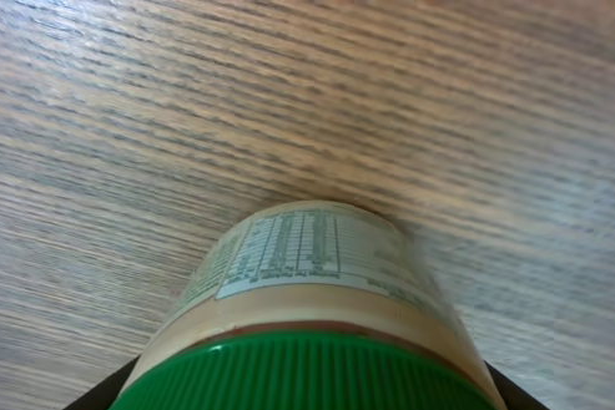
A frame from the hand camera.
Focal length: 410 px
(1) Distance and direction, both horizontal and vertical, from the gripper's aim to the jar near (314, 337) (cm)? Leave out the unit. Positive means left and up.
Solution: [-0.1, 3.3]
